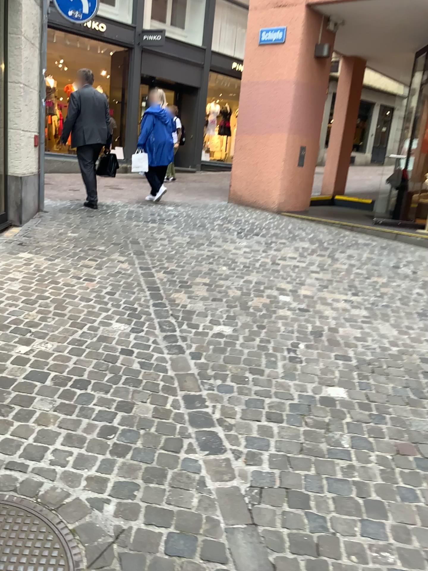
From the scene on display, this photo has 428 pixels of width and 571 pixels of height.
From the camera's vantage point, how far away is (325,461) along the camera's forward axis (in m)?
2.06

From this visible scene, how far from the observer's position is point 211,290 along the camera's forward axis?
12.9ft

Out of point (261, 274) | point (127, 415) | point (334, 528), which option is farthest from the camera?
point (261, 274)

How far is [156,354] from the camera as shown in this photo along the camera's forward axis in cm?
281

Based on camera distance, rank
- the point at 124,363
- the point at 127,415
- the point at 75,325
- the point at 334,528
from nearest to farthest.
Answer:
the point at 334,528 < the point at 127,415 < the point at 124,363 < the point at 75,325

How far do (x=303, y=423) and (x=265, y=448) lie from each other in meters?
0.28

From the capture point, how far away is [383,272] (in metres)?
4.81

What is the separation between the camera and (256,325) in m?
3.32

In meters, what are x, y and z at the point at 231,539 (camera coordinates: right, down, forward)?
(0.06, 0.90, 1.66)

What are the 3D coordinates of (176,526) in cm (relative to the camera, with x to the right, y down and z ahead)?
(-13, 87, 167)

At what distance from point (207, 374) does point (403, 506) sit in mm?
1177

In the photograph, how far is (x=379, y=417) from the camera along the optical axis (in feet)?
7.86

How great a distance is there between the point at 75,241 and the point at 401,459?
12.2ft

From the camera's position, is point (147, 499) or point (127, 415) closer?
point (147, 499)

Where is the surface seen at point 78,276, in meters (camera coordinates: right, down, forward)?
(-1.09, -0.02, 3.83)

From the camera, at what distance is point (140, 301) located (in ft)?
11.6

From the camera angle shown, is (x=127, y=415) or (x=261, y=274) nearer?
(x=127, y=415)

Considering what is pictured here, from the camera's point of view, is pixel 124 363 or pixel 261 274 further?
pixel 261 274

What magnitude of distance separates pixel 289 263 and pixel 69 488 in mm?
3459

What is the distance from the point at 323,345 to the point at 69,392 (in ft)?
5.36

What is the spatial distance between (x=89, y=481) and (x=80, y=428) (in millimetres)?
319

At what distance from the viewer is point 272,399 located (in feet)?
8.18

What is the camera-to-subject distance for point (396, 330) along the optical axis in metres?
3.43
